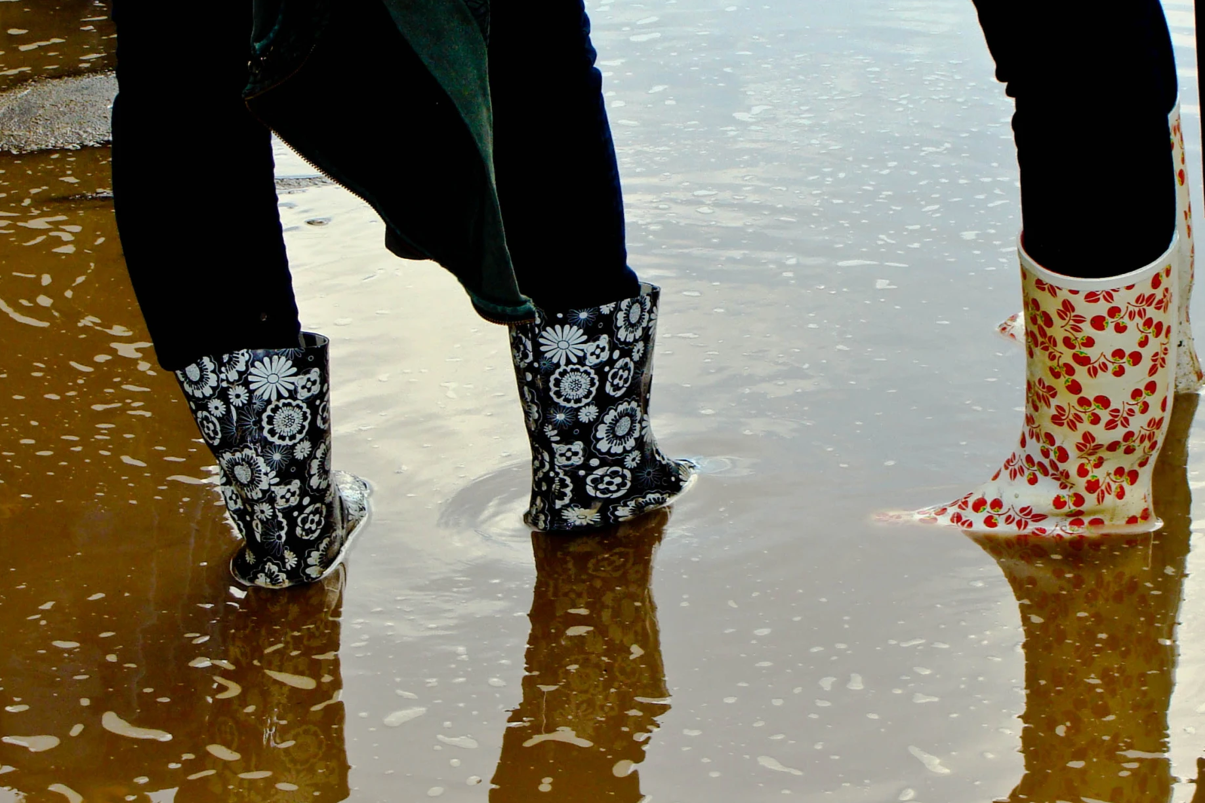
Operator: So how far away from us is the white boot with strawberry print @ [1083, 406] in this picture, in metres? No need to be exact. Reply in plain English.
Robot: The white boot with strawberry print @ [1083, 406] sits about 2.3 m away.
